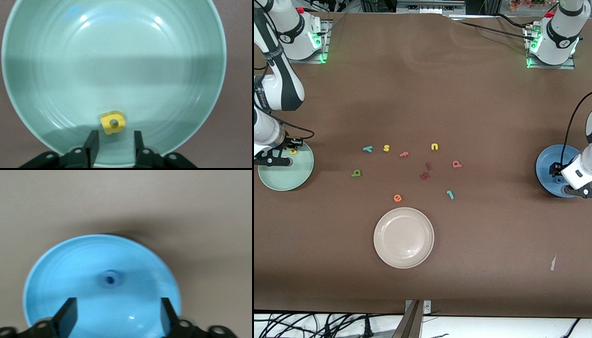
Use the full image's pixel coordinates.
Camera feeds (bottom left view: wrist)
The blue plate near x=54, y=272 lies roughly 10.5 cm from the fingertips.
